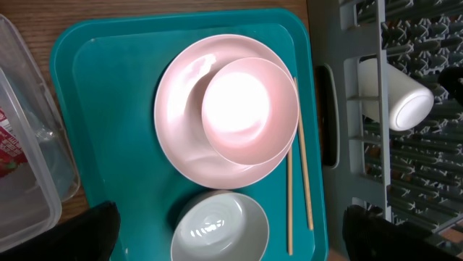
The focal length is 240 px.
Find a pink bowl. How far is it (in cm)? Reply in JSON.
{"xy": [249, 114], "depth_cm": 30.5}
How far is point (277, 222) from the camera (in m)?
0.353
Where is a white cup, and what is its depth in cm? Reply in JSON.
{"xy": [410, 96], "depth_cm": 26.9}
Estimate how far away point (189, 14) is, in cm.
26.3
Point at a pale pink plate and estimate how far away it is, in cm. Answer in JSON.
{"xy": [193, 156], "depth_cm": 28.3}
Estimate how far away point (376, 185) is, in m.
0.294
